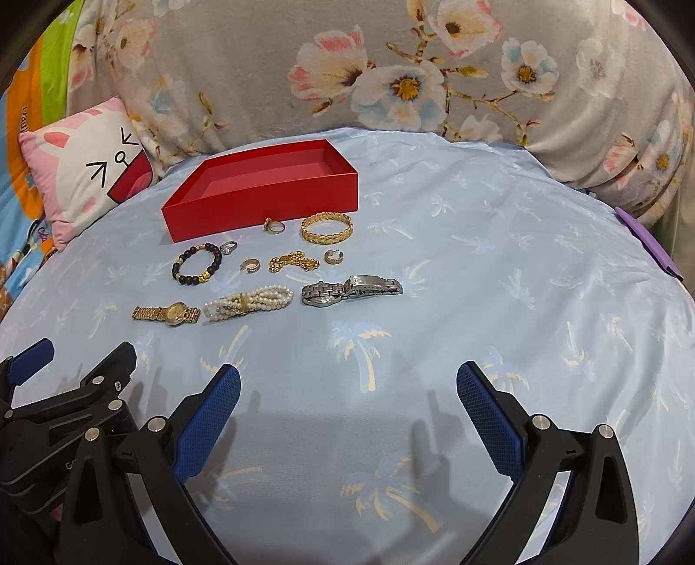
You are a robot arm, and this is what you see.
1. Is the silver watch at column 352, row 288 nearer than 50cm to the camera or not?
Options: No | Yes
Yes
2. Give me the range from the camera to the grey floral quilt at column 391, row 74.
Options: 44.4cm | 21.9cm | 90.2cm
44.4cm
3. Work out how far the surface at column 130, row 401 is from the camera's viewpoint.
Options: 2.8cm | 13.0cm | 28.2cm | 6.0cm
13.0cm
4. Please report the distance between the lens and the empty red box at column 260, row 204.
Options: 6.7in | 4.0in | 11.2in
11.2in
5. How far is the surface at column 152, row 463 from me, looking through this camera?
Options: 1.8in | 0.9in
1.8in
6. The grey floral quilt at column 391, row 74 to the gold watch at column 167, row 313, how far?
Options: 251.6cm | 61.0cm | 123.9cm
61.0cm
